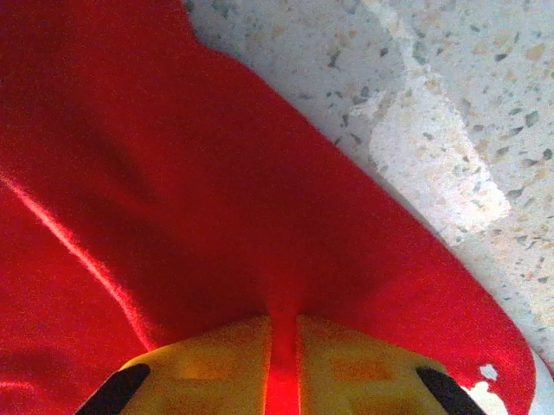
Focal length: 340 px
[request] I need the actual distance from pixel column 332, row 347 to pixel column 483, row 400, not the on-screen one. Round it.
[reply] 7 centimeters
[request] Where along the depth axis is pixel column 302, row 257, counting from the camera?
(1) 17 centimeters
(2) 12 centimeters
(3) 24 centimeters
(4) 8 centimeters
[reply] (4)
[request] Are the camera and pixel column 332, row 347 separated by more than 9.5 centimeters?
(1) No
(2) Yes
[reply] (1)
